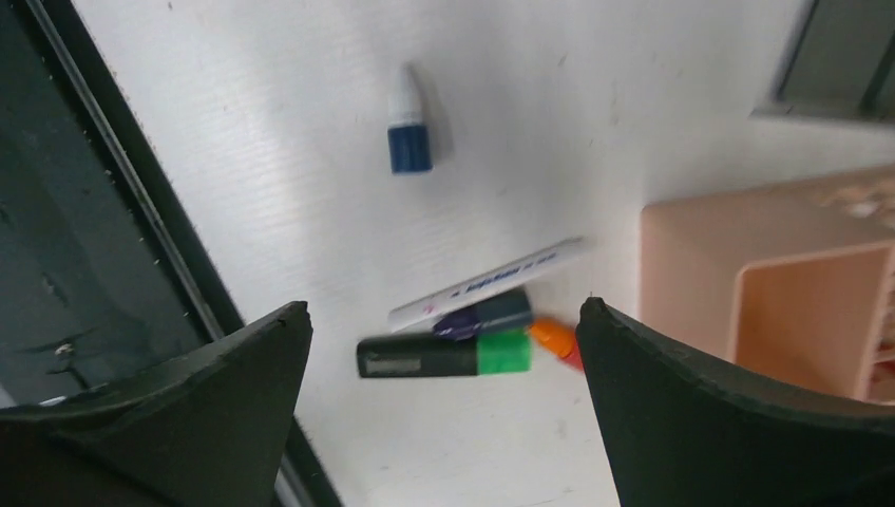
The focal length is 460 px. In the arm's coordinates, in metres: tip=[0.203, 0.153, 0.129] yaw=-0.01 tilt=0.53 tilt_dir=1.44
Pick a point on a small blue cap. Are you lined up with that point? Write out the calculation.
Small blue cap: pixel (408, 137)
Spot straight below the gripper: (433, 219)
Gap right in the image ≈ -0.011 m
Gap up in the image ≈ 0.046 m
Image right, in the arm's axes = (cos(yaw), sin(yaw)) = (cos(-0.01), sin(-0.01)) = (1.000, -0.010)
Image up, in the arm's axes = (-sin(yaw), cos(yaw)) = (0.010, 1.000)
Move = gap right × image right + gap up × image up = -0.011 × (1.000, -0.010) + 0.046 × (0.010, 1.000) = (-0.011, 0.046) m
Target = tip + move = (0.203, 0.153) + (-0.011, 0.046) = (0.192, 0.199) m
Length of the move = √((-0.011)² + 0.046²) = 0.047 m
Lined up (within 0.02 m)? 0.047 ≥ 0.02, so no
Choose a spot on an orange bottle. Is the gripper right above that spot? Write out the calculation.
Orange bottle: pixel (551, 333)
Spot straight below the gripper: (433, 219)
Gap right in the image ≈ 0.069 m
Gap up in the image ≈ -0.067 m
Image right, in the arm's axes = (cos(yaw), sin(yaw)) = (cos(-0.01), sin(-0.01)) = (1.000, -0.010)
Image up, in the arm's axes = (-sin(yaw), cos(yaw)) = (0.010, 1.000)
Move = gap right × image right + gap up × image up = 0.069 × (1.000, -0.010) + (-0.067) × (0.010, 1.000) = (0.068, -0.068) m
Target = tip + move = (0.203, 0.153) + (0.068, -0.068) = (0.271, 0.085) m
Length of the move = √(0.068² + (-0.068)²) = 0.096 m
Lined up (within 0.02 m)? 0.096 ≥ 0.02, so no
